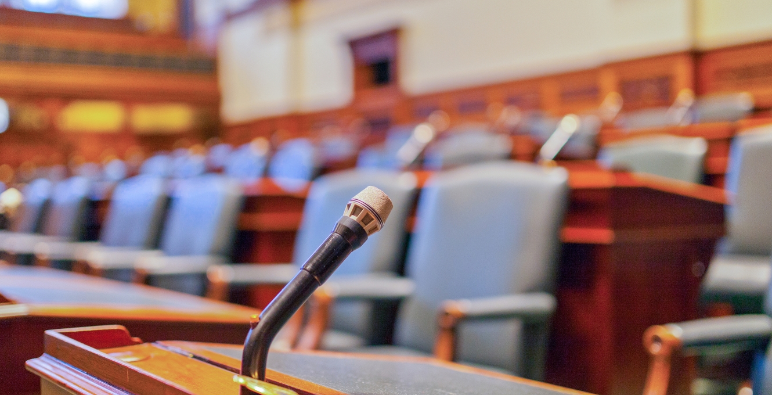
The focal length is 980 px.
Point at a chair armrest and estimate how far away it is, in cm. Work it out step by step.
Location: (349, 291)
Edges: (298, 336), (404, 277)
Size in the image = sqrt((404 - 298)^2 + (336 - 277)^2) = 121 px
Actual size ≈ 40.8 cm
Distance = focal length * actual size / size in the image = 980 * 40.8 / 121 = 330.4 cm
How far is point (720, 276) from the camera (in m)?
3.334
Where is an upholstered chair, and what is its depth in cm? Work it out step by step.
Location: (475, 268)
Edges: (414, 354), (547, 168)
Size in the image = sqrt((547 - 414)^2 + (354 - 168)^2) = 229 px
Actual size ≈ 74.1 cm
Distance = focal length * actual size / size in the image = 980 * 74.1 / 229 = 317.1 cm
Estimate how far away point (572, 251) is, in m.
3.550
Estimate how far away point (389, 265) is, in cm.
358.7
